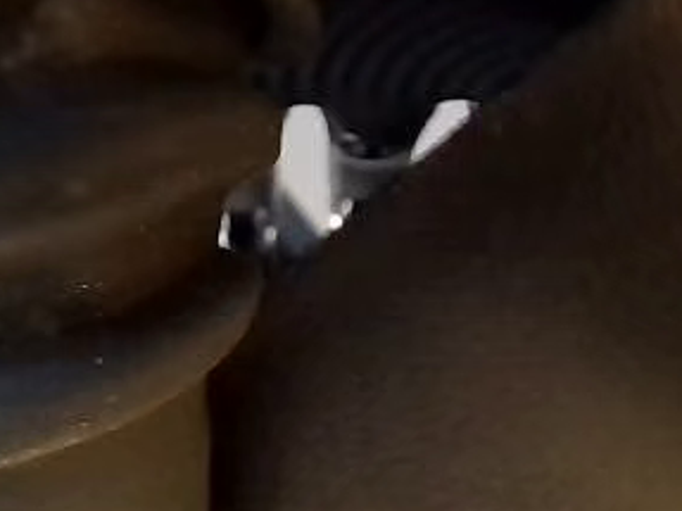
From this vantage point, how far off is the spot at pixel (331,29)? Round it.
around 8 cm
depth of the spot at pixel (400,13)
Round it.
around 8 cm
How far is the spot at pixel (200,179) from me, looking through this camera? Round it.
around 6 cm
How far is the spot at pixel (13,36) from me, looking through this camera? Round it.
around 5 cm
Please report the distance between the lens and the spot at pixel (264,10). Round it.
around 6 cm
If I drew a straight line from the spot at pixel (13,36) to the spot at pixel (205,200), how long would it be? Round it.
around 2 cm
